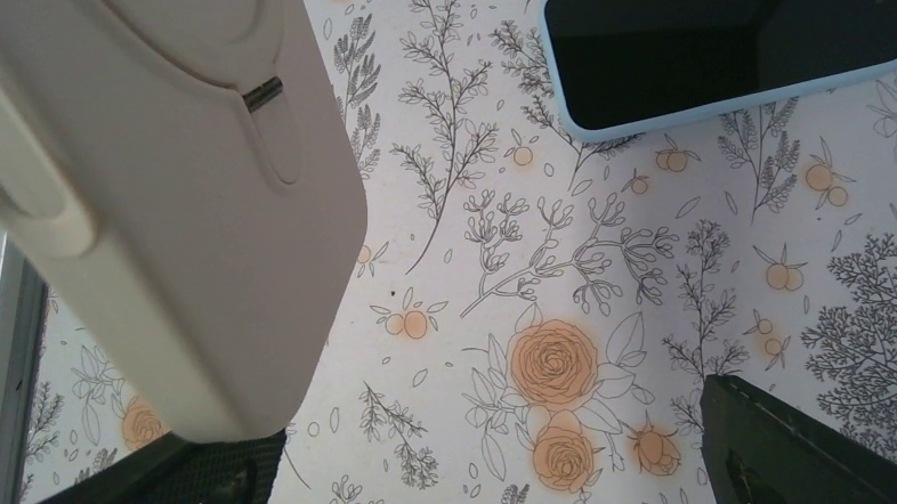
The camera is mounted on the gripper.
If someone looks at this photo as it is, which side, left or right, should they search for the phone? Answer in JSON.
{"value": "right"}
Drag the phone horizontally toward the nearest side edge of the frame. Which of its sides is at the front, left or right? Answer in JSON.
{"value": "right"}
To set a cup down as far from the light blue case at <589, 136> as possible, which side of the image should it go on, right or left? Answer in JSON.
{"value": "left"}
